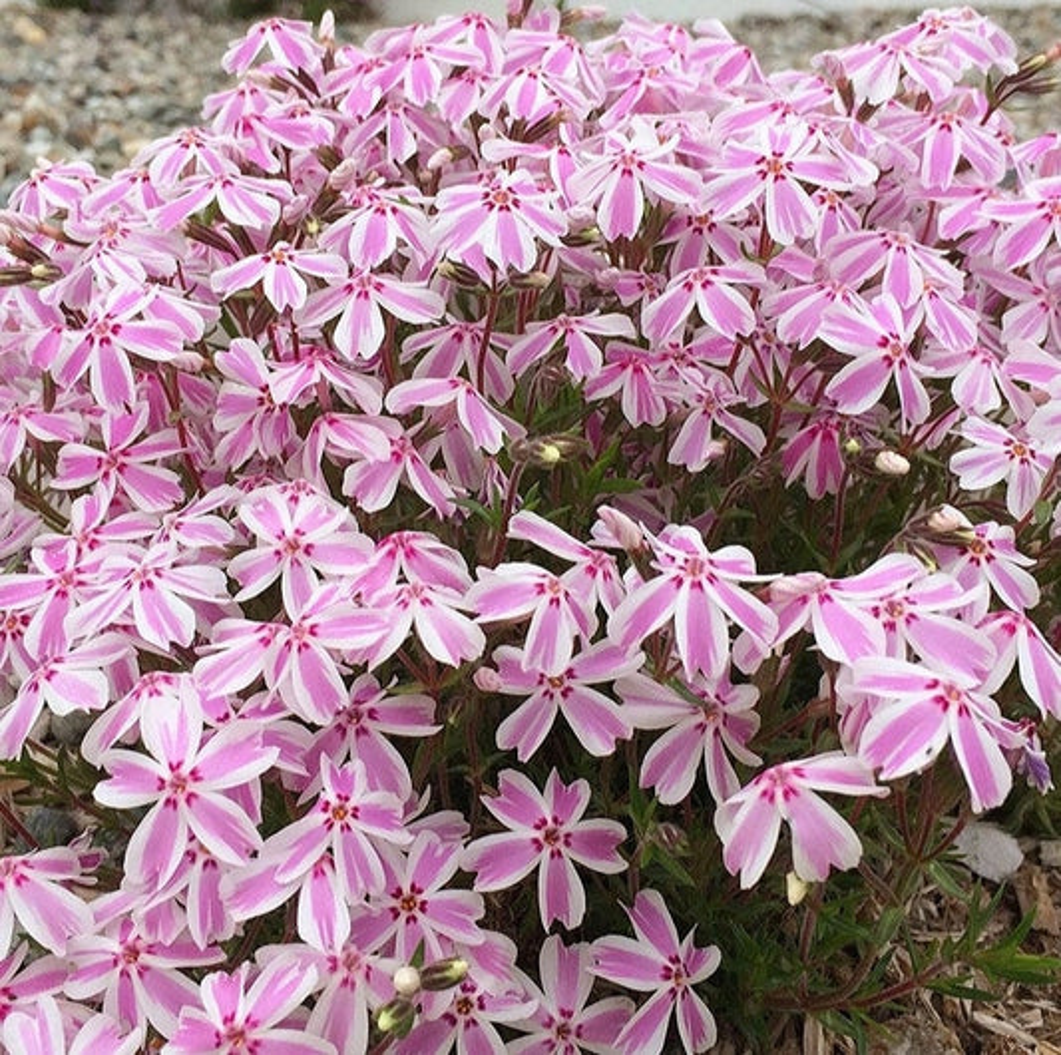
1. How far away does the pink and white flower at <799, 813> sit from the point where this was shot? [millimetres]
255 mm
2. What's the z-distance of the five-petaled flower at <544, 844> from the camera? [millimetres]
281 mm
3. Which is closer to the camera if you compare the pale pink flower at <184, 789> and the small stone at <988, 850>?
The pale pink flower
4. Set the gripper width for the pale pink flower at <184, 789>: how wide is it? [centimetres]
2.1 cm
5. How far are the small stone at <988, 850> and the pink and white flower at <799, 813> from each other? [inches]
3.7 in
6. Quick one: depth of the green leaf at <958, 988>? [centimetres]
28.5 cm
